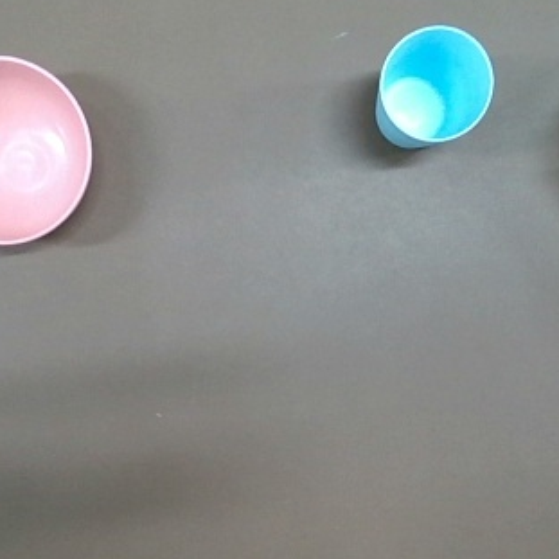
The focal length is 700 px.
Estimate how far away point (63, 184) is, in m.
0.543
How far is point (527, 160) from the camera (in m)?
0.546
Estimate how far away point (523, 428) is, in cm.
57.2
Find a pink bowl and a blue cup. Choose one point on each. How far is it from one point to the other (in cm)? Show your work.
Pink bowl: at (0, 137), depth ≈ 54.1 cm
Blue cup: at (435, 83), depth ≈ 52.9 cm
Difference across the image ≈ 33.8 cm
Depth difference = 54.1 - 52.9 = 1.2 cm
Distance = √(difference across the image² + depth difference²) = √(33.8² + 1.2²) = 33.8 cm
